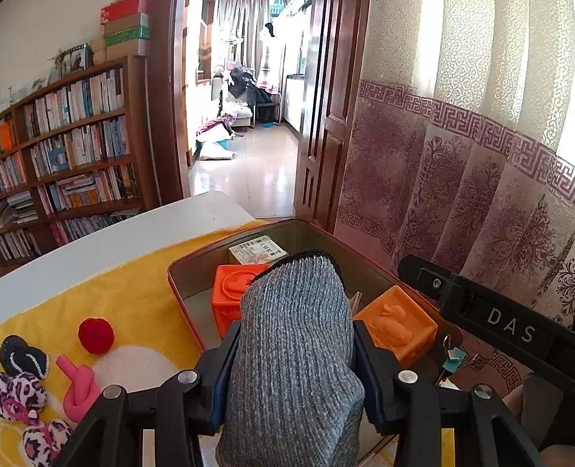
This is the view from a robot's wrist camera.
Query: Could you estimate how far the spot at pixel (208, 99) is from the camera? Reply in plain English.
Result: Depth: 347.5cm.
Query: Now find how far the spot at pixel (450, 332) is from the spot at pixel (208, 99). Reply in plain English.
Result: My estimate is 414.0cm.
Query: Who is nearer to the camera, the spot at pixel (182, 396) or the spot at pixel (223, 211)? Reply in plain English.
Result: The spot at pixel (182, 396), I think.
